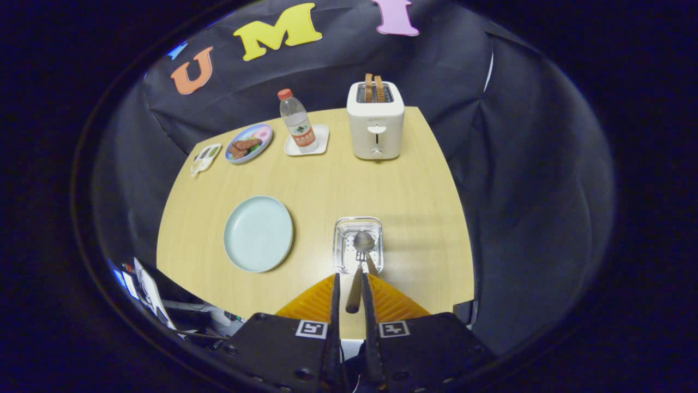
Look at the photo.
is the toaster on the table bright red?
no, the toaster is white.

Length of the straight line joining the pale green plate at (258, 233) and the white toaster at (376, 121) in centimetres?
approximately 39.8 cm

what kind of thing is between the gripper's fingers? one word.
utensil

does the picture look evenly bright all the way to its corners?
no, the corners are black because the fisheye view fades out around the edges.

